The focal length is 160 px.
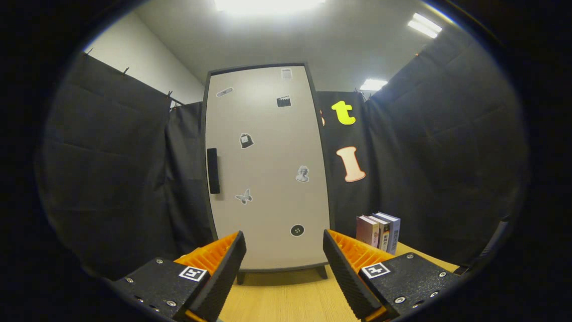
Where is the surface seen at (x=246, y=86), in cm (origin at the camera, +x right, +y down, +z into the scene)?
(-12.4, -26.9, 46.1)

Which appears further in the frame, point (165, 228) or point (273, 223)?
point (165, 228)

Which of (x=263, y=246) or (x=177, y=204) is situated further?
(x=177, y=204)

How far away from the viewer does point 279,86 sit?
467 millimetres

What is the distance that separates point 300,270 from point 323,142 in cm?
54.9

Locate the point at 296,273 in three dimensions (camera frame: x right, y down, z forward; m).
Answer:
(0.041, 0.487, 0.483)

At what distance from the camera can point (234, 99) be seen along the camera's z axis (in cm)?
45.3

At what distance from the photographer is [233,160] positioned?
0.430 meters

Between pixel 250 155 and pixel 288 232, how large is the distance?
0.260 metres

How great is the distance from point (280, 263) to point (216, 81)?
0.691m

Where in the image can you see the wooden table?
(287, 298)

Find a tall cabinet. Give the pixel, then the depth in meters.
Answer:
(265, 166), 0.432 meters

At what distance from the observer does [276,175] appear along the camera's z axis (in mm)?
431

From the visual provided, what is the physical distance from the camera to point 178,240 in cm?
93.9

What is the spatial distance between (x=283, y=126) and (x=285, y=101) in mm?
90

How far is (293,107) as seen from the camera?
0.458m

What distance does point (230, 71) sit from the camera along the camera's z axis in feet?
1.530

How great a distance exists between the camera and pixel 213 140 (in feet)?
1.422

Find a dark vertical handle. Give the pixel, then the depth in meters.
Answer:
(213,170), 0.414 meters
